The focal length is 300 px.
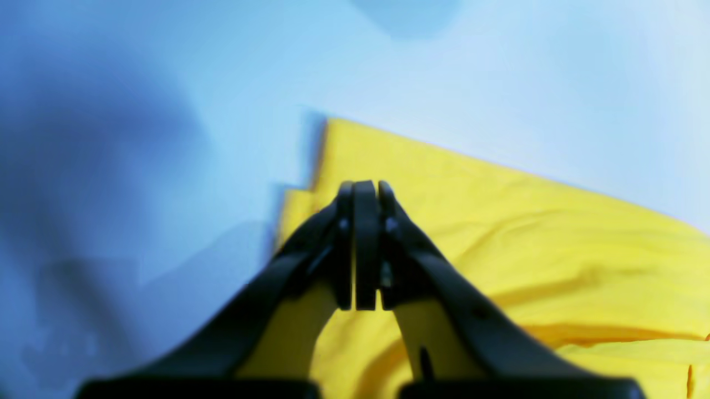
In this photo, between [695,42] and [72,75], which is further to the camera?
[695,42]

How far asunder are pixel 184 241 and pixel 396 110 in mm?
173

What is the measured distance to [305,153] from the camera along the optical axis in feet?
0.697

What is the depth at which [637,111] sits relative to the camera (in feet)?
0.901

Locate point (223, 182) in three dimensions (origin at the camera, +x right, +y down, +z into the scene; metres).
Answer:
(-0.092, -0.014, 0.201)

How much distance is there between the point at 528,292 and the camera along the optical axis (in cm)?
24.5

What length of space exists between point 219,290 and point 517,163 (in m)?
0.243

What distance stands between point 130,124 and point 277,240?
4.74 inches

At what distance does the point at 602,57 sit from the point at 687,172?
144 millimetres

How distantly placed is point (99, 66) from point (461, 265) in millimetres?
284

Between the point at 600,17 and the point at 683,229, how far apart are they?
21.5cm

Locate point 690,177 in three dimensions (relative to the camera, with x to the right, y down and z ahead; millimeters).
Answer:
(322, -25, 288)

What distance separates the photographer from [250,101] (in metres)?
0.207

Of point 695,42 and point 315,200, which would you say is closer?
point 315,200

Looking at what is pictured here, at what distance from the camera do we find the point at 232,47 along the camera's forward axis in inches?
8.17

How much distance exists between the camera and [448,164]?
23.4cm

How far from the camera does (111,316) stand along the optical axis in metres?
0.184

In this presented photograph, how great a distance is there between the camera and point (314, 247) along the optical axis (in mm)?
81

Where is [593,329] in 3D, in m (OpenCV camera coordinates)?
(0.200, 0.110, 0.257)

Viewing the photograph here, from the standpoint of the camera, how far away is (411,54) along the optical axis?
0.232 meters
